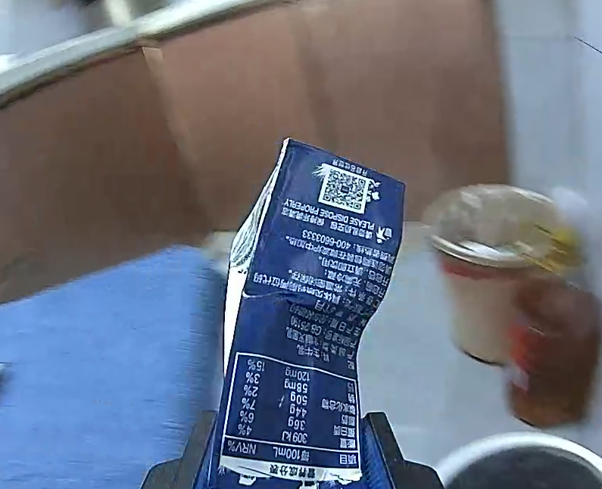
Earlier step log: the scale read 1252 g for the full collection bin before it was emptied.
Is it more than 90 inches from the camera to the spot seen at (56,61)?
No
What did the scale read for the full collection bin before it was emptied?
The scale read 1252 g.
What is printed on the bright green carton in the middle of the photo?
The carton is dark blue, not green, and it has white text, a nutrition table and a QR code on it.
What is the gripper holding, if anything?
A crumpled dark blue drink carton
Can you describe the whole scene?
A gripper holds a crumpled blue carton printed with white Chinese text, which appears upside down. Behind it are brown panels, a blue surface on the left and a pale grey surface. On the right are a see-through cup, a reddish-brown container and the pale rim of a dark, round opening.
